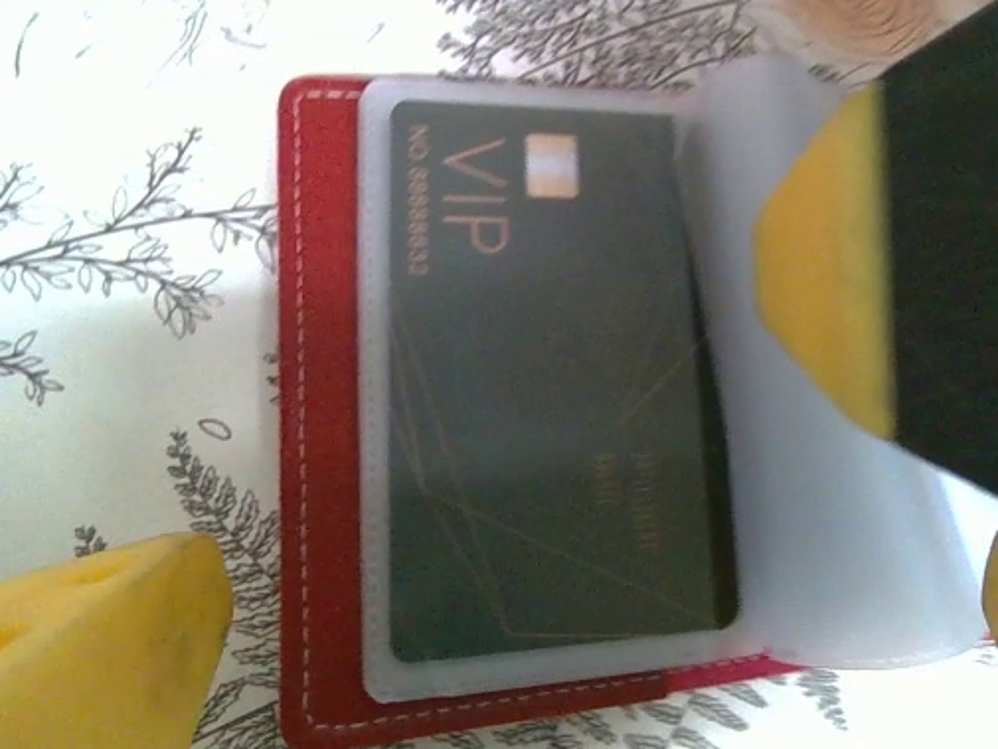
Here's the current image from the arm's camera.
Q1. Can u tell how long the black credit card at column 562, row 516 is
Report lengths in m.
A1. 0.086

Q2. open gripper how much for the black credit card at column 562, row 516 (m)?
A2. 0.051

